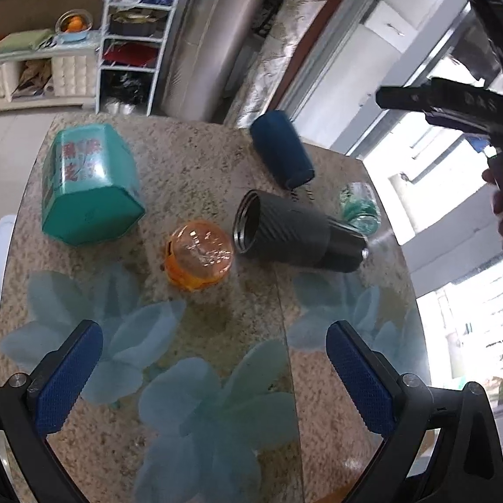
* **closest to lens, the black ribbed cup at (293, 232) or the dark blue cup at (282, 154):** black ribbed cup
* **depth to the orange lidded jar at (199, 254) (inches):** 10.0
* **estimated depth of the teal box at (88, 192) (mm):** 203
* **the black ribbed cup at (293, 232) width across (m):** 0.074
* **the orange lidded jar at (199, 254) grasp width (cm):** 7.1
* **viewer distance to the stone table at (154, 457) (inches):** 7.8
